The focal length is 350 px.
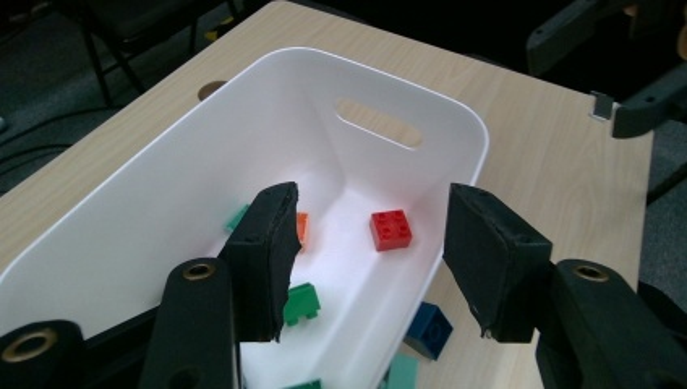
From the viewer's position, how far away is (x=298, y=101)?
0.314 meters

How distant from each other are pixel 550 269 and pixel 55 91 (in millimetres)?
1898

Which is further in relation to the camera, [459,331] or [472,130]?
[459,331]

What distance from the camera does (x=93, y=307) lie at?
0.220 meters

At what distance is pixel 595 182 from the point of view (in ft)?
1.276

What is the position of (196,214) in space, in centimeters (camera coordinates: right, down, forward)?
(-11.8, 1.6, 28.4)

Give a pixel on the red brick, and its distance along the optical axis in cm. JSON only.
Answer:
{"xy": [391, 230], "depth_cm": 32.1}

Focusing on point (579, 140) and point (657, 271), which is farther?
point (657, 271)

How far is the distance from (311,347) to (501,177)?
0.270 meters

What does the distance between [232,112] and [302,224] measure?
11.6cm

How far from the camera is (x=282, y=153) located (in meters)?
0.342

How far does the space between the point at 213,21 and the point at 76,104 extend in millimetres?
756

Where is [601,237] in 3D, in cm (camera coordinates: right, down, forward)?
(25.9, 4.3, 35.0)

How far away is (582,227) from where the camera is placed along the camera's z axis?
1.168 feet

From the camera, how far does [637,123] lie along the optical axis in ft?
0.516

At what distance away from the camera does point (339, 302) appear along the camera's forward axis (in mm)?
306

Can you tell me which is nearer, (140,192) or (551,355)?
(551,355)

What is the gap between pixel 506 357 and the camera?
28.6cm
